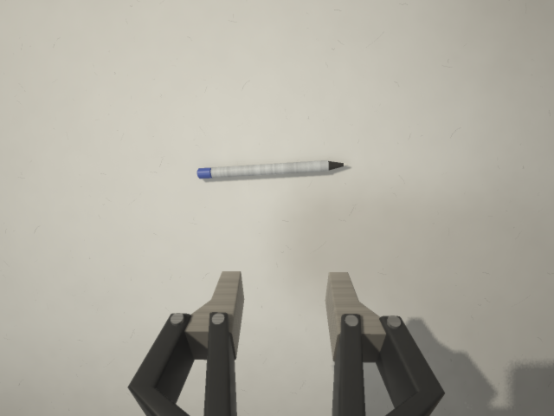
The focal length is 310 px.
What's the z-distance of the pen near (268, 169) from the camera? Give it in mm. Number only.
232
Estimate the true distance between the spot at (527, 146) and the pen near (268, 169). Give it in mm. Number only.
183
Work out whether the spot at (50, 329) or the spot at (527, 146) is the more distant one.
spot at (50, 329)
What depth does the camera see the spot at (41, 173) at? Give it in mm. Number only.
263
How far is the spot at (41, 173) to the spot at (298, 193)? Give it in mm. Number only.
219
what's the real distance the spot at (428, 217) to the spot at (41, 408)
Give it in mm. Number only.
396
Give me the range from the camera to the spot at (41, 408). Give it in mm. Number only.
300
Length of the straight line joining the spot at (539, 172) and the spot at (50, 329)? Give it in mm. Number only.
423
